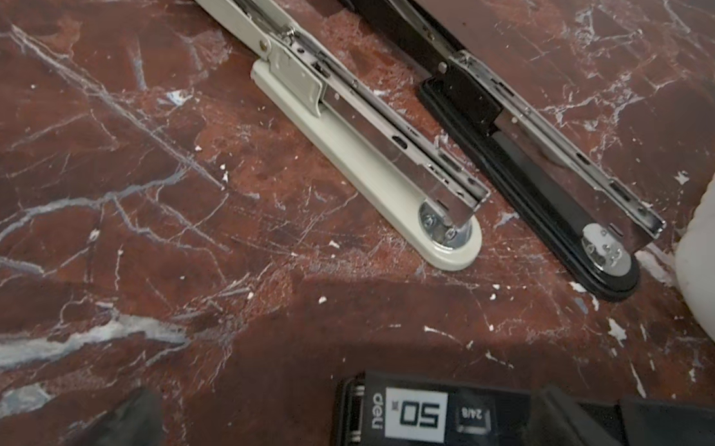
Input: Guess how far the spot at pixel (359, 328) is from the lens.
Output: 0.194 meters
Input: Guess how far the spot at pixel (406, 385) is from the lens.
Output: 0.152 meters
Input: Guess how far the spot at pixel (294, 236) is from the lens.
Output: 0.204 meters
